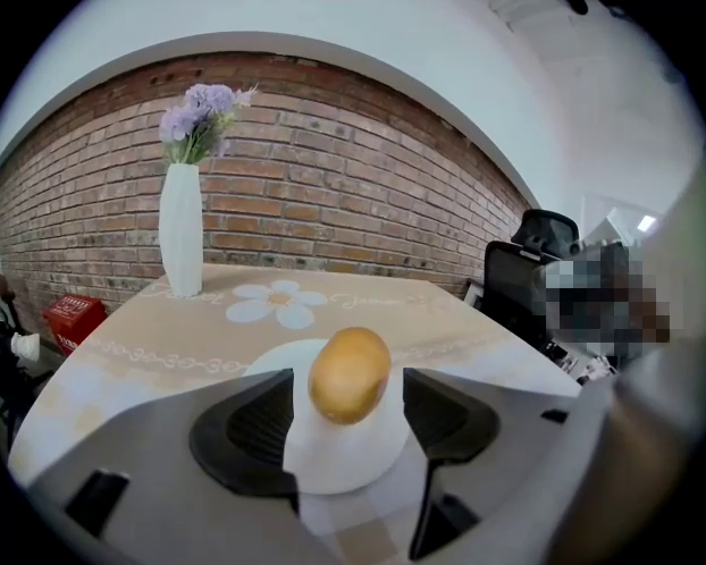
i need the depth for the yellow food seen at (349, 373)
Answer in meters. 0.08 m
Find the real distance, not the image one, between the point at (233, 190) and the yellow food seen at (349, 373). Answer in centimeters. 62 cm
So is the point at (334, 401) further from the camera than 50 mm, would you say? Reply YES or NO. YES
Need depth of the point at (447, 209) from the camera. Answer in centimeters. 73 cm
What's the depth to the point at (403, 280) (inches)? 23 in
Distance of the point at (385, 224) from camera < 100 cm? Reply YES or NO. YES
